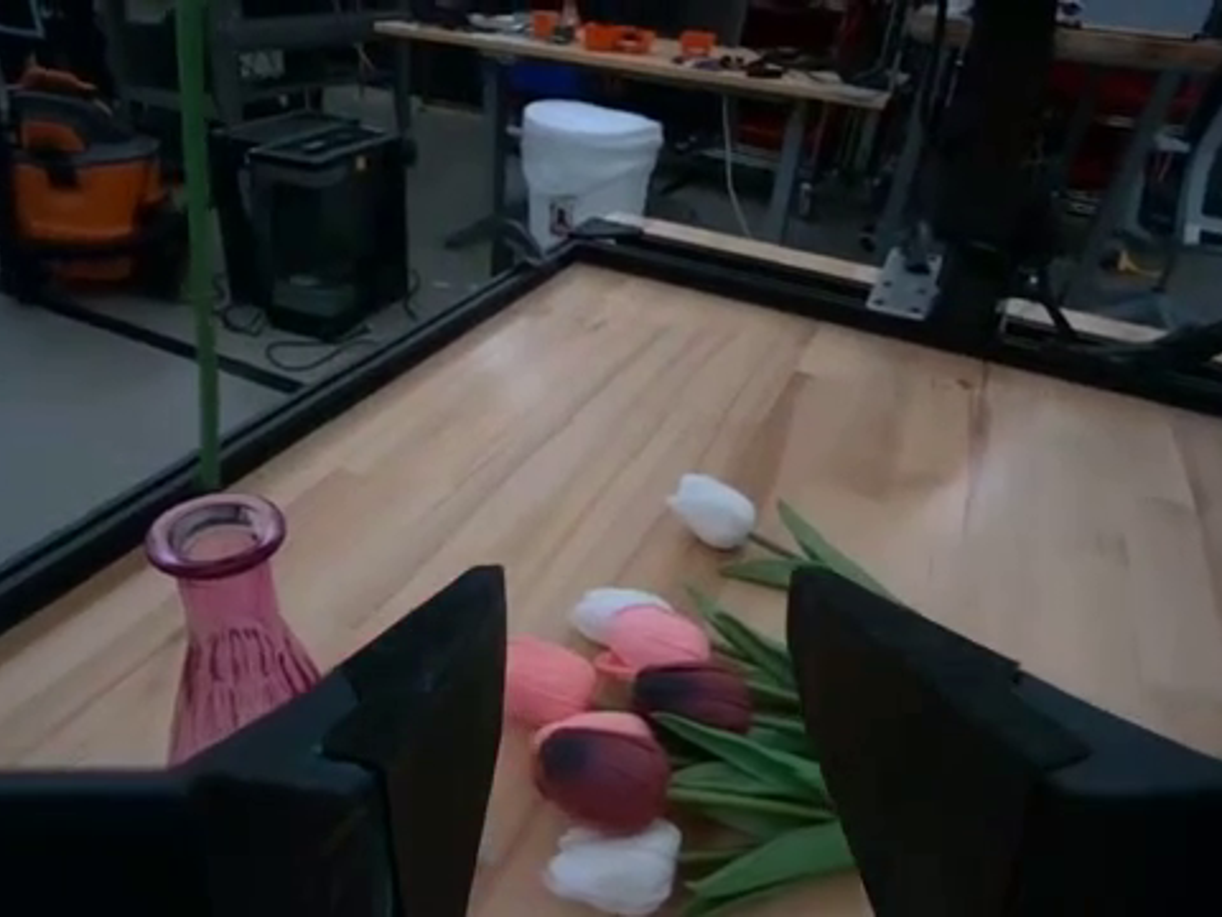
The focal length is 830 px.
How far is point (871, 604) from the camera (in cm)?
9.3
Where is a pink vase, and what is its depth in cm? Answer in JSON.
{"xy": [215, 536], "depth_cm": 21.9}
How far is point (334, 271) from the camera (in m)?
2.50
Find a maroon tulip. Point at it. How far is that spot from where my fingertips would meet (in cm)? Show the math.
Where the fingertips would meet: pixel (656, 610), depth ≈ 11.0 cm
Maroon tulip: pixel (691, 689), depth ≈ 31.9 cm
Forward = object depth - fingertip depth = 31.9 - 11.0 = 20.9 cm
Right of the fingertips ≈ 3.3 cm
Down from the fingertips ≈ 6.7 cm
Total distance = √(forward² + right² + down²) = √(20.9² + 3.3² + 6.7²) = 22.2 cm
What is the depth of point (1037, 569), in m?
0.47
